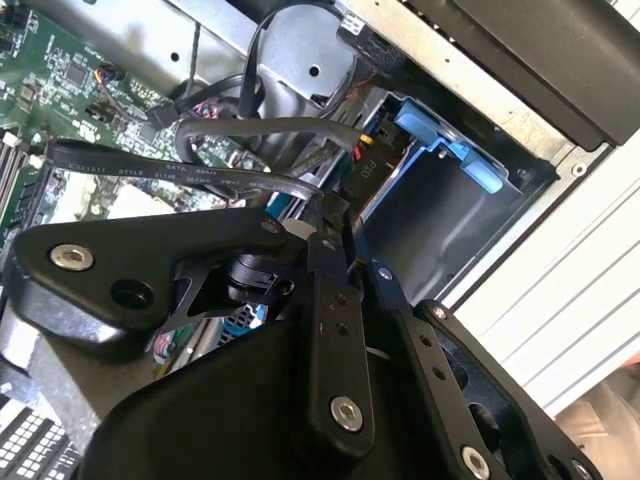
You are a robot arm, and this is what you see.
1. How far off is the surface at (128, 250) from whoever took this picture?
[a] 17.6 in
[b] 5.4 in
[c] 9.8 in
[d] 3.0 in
d
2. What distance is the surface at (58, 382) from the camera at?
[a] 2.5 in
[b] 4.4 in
a
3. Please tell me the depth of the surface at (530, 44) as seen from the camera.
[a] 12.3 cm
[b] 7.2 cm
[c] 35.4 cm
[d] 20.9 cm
a
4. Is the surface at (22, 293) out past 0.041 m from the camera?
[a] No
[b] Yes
b
